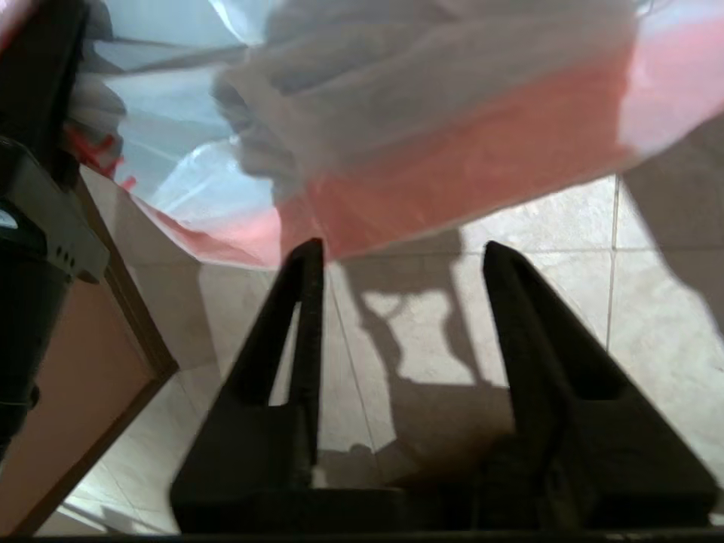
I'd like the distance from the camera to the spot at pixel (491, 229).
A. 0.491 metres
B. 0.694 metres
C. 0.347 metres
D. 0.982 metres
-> A
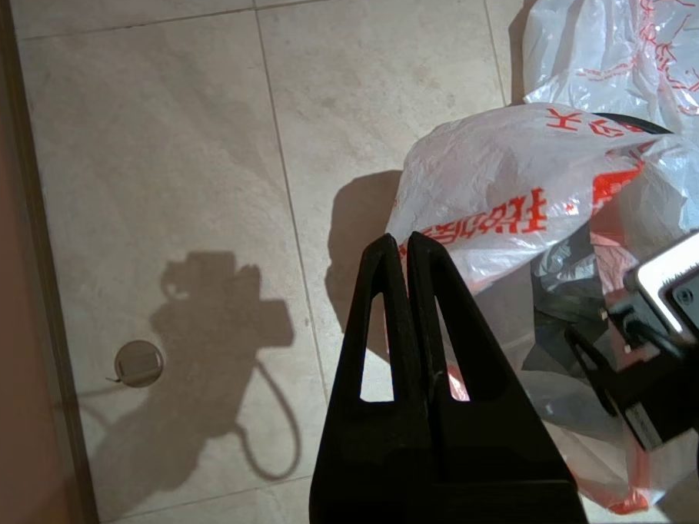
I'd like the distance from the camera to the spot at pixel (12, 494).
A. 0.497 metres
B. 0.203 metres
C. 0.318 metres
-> A
